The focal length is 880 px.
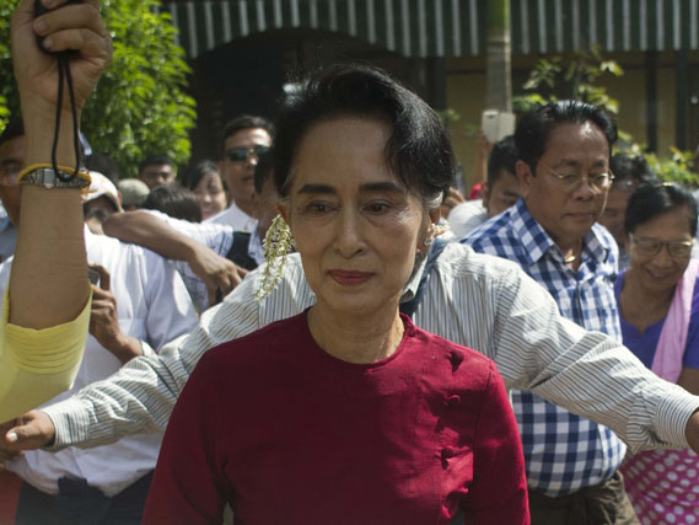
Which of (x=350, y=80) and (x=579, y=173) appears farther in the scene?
(x=579, y=173)

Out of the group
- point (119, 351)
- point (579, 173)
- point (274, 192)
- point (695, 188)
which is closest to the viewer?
point (274, 192)

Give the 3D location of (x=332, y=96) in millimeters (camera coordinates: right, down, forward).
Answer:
(-38, -362, 1924)

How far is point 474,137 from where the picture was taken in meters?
13.0

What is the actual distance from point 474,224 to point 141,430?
3063 millimetres

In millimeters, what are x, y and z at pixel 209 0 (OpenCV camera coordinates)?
(-1945, -3633, 12238)

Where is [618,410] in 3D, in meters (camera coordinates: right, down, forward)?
(0.73, 0.40, 2.39)

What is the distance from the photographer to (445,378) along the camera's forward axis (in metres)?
1.90

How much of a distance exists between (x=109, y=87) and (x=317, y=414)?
6.21m

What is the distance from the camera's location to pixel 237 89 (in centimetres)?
1404

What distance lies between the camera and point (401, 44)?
40.7 ft

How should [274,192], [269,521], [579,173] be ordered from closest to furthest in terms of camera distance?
[269,521] → [274,192] → [579,173]

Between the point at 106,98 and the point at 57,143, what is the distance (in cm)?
624

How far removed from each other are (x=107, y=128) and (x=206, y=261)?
4493 millimetres

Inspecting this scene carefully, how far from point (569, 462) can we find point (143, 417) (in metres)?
1.51

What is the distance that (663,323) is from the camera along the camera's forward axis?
12.5 ft

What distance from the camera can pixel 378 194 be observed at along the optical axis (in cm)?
186

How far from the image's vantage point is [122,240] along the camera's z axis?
12.7 feet

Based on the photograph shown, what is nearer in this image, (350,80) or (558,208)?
(350,80)

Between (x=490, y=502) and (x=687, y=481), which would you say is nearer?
(x=490, y=502)

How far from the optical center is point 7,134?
3.46m

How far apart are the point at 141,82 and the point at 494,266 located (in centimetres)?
585

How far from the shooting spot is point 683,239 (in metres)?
3.87
